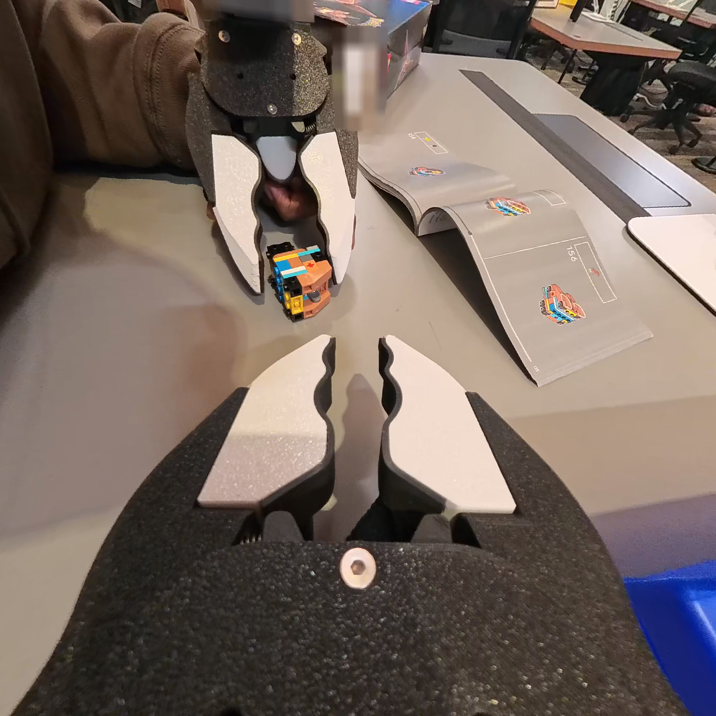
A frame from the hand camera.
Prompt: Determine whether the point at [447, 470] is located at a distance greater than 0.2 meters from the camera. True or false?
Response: False

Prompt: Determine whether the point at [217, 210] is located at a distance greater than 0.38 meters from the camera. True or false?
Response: False

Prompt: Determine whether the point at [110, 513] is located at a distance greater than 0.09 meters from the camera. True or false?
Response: True

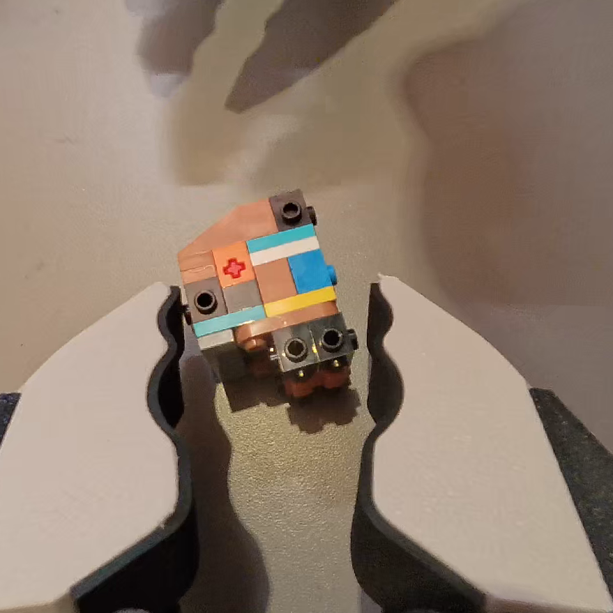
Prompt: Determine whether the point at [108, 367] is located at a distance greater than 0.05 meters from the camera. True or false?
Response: True

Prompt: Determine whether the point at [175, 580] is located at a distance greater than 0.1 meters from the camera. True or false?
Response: False

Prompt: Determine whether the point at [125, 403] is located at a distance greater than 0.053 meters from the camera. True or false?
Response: True

